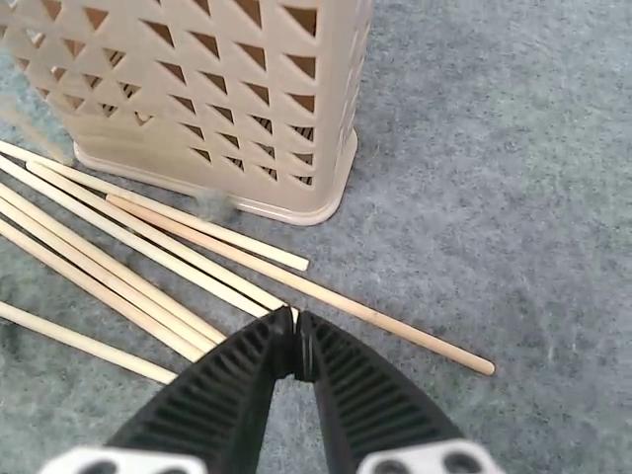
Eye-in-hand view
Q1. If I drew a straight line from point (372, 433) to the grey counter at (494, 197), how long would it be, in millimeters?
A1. 172 mm

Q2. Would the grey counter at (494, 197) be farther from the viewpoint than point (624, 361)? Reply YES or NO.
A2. YES

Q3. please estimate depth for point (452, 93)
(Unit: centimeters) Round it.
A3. 26 cm

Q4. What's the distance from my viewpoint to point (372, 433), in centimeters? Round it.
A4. 8 cm

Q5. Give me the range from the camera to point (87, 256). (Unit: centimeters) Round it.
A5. 20 cm

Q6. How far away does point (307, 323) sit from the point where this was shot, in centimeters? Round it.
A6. 12 cm

